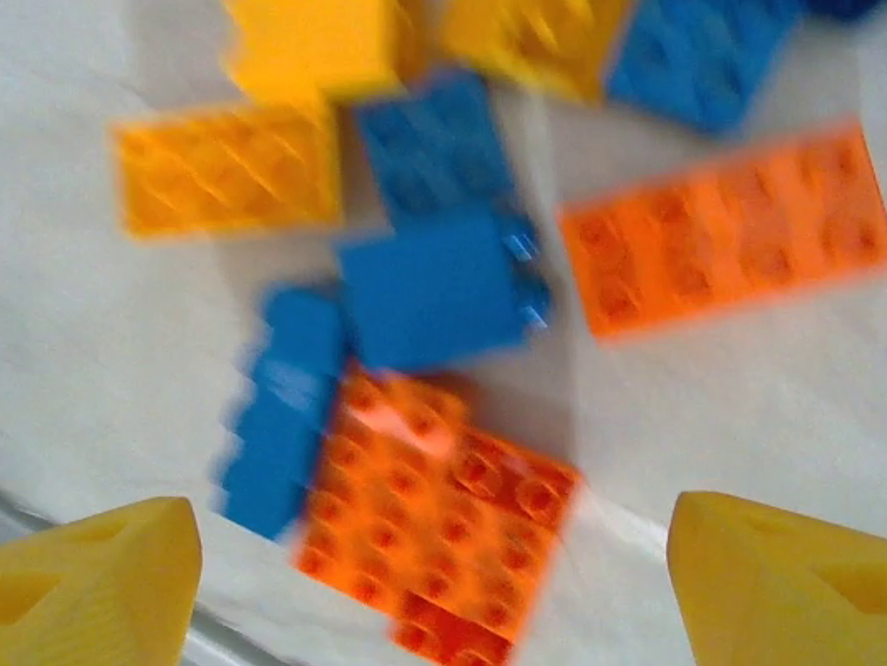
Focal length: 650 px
Question: left or right: which way does the orange square plate located at (431, 519) go to reach the long orange brick located at (728, 230)?
Answer: right

Question: Is the long orange brick located at (728, 230) broader than 1.6cm?
Answer: yep

Question: Vertical direction only, in the image: which way is the orange square plate located at (431, 519) from the long orange brick located at (728, 230), up or down?
Answer: down

